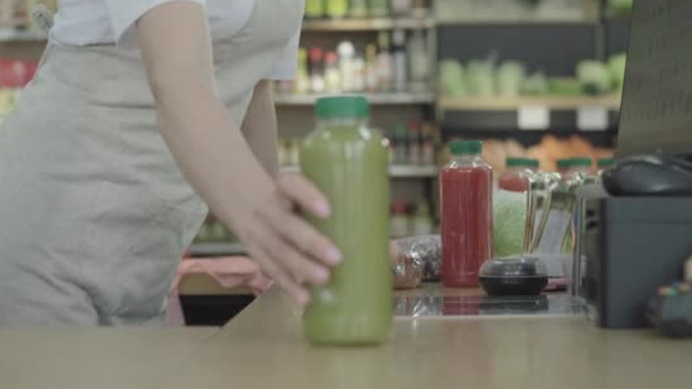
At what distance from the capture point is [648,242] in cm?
108

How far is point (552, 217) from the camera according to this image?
195 cm

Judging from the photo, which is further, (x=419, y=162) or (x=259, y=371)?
(x=419, y=162)

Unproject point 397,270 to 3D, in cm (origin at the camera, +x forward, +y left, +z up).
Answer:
(172, -8, -12)

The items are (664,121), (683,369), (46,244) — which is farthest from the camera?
(46,244)

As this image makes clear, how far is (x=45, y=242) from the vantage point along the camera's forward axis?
174 cm

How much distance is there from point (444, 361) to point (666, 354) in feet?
0.61

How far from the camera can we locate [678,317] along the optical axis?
97 centimetres

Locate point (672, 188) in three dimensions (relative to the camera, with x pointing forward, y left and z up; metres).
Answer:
(1.09, -0.32, 0.01)

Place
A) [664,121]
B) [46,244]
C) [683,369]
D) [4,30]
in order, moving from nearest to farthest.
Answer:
1. [683,369]
2. [664,121]
3. [46,244]
4. [4,30]

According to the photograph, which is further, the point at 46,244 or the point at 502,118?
the point at 502,118

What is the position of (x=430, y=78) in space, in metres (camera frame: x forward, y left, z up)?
(5.57, -0.42, 0.58)

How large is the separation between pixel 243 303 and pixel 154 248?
65cm

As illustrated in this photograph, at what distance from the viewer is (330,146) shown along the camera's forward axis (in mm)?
932

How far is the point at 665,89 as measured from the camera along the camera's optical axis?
1473mm

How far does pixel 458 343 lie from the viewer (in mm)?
1018

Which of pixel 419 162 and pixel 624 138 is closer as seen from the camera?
pixel 624 138

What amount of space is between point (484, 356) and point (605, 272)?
0.21 metres

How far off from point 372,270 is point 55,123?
3.13ft

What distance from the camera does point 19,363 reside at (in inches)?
38.5

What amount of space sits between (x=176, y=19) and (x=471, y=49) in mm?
4649

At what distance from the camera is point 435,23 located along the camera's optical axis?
5576 mm

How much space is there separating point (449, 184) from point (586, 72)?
3.86 metres
